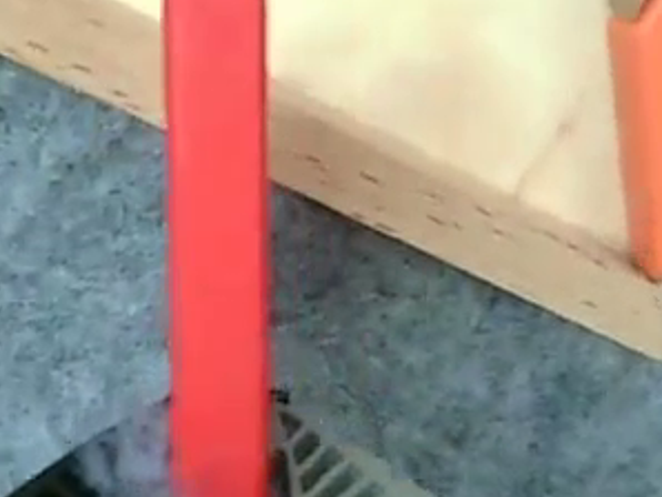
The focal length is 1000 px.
Input: What is the depth separation between the spot at [205, 41] and the spot at [416, 114], the farther of the two?
Output: Roughly 0.030 m
Input: What's the distance from my viewpoint to the spot at [614, 47]?
Output: Roughly 0.117 m
Input: Tell me the distance between the spot at [416, 114] and the spot at [403, 36].
Output: Roughly 0.010 m
Input: Quick one: depth of the spot at [356, 14]?
Output: Roughly 0.113 m
Input: What's the camera's distance to the spot at [338, 65]?
Output: Roughly 0.115 m
